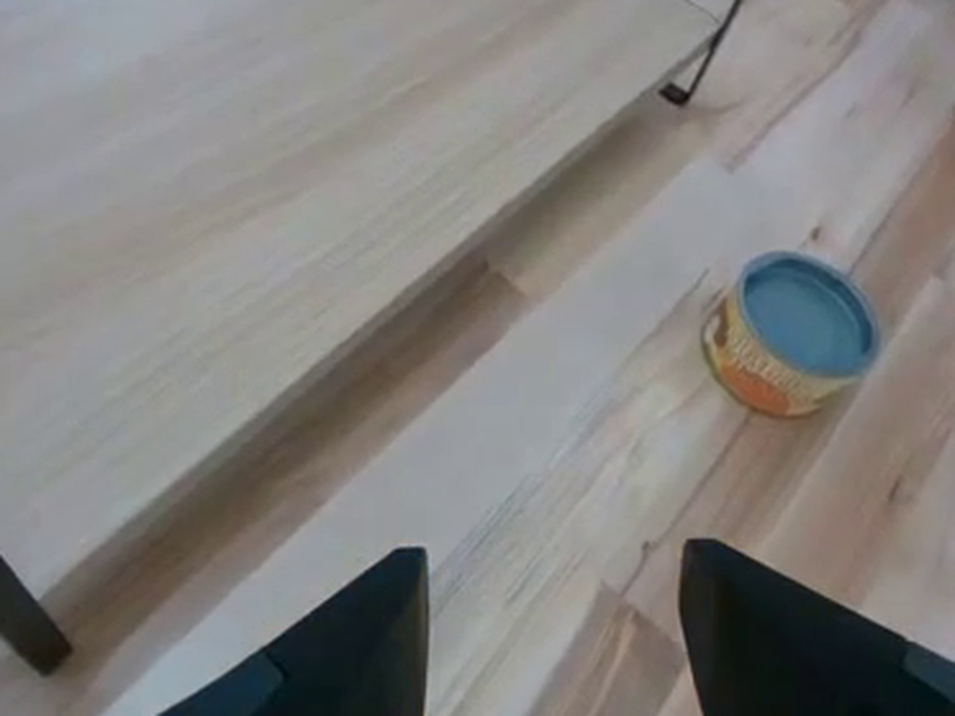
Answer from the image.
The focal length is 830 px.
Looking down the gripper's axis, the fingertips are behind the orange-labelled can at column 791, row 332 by 0.24 metres.
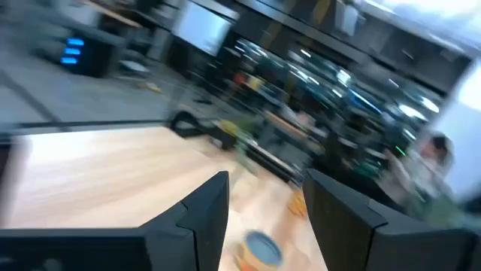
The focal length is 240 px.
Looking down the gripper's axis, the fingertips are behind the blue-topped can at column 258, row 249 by 0.18 metres.
